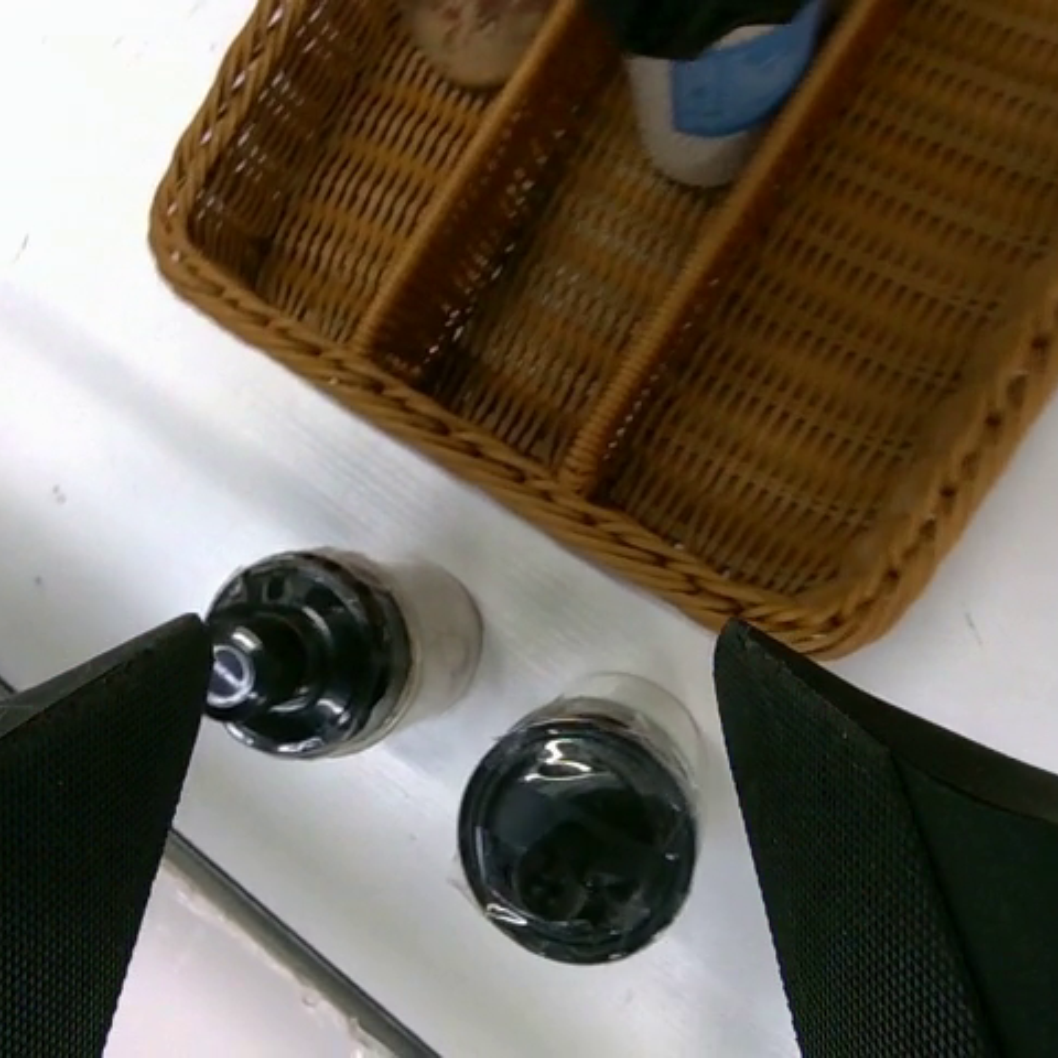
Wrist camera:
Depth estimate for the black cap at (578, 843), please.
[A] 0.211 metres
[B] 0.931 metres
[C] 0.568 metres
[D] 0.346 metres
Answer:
[A] 0.211 metres
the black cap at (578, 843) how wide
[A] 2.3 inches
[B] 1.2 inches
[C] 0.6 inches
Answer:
[A] 2.3 inches
